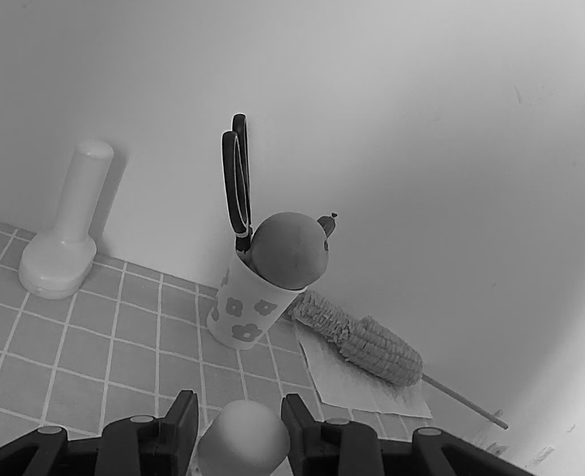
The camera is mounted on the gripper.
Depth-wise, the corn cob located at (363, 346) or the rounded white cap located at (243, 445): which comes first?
the rounded white cap

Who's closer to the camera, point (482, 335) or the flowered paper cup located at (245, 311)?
the flowered paper cup located at (245, 311)

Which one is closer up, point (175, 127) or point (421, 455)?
point (421, 455)

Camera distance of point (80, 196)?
305 mm

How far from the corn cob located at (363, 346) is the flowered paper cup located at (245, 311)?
151 mm

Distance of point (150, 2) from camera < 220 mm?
no

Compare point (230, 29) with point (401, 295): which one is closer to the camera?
point (230, 29)

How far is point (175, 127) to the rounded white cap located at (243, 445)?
290 mm

